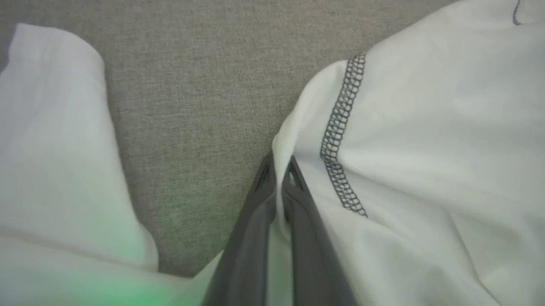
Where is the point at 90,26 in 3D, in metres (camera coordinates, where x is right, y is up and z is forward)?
(-0.105, 0.069, 0.117)

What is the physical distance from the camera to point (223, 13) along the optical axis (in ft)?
0.413

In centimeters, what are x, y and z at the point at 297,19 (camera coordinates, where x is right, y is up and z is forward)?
(1.7, 7.8, 12.9)

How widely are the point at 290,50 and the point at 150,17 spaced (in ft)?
0.278

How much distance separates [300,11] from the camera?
131mm

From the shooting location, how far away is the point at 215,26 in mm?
124

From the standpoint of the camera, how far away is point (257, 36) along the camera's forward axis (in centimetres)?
12.5

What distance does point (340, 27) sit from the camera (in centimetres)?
13.1

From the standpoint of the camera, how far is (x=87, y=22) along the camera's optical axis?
0.387ft

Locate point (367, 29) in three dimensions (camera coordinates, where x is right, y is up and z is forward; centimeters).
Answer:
(6.2, 7.4, 13.3)

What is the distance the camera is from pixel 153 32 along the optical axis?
0.118 meters

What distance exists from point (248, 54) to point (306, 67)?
35 millimetres

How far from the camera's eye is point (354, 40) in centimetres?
13.1

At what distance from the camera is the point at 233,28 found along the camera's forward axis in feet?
0.409
